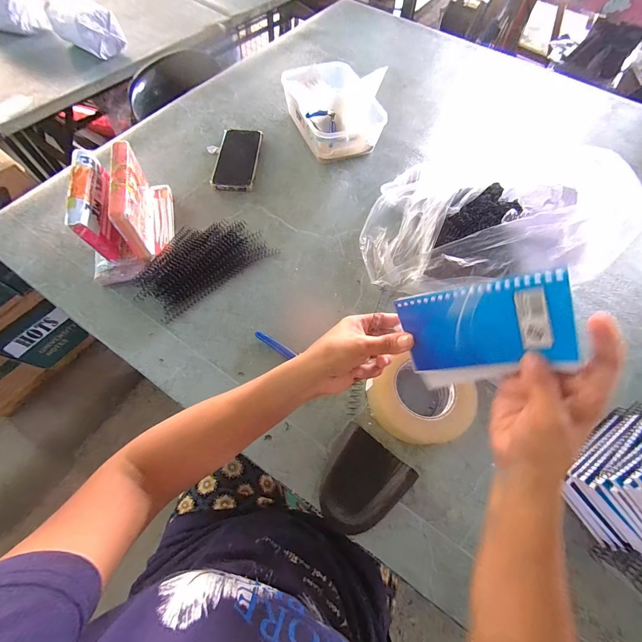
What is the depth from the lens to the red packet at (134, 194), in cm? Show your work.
Edges: (128, 143), (132, 254)
Actual span across the view ≈ 17.8 cm
Span in pixels = √((132 - 128)² + (254 - 143)²) = 111 px
Focal length ≈ 290 px
Depth = focal length · actual span / span in pixels = 290 · 17.8 / 111 = 46.5 cm
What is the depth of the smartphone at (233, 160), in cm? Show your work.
Edges: (243, 129), (230, 190)
Actual span across the view ≈ 12.7 cm
Span in pixels = √((243 - 230)² + (190 - 129)²) = 62 px
Depth = focal length · actual span / span in pixels = 290 · 12.7 / 62 = 59.4 cm
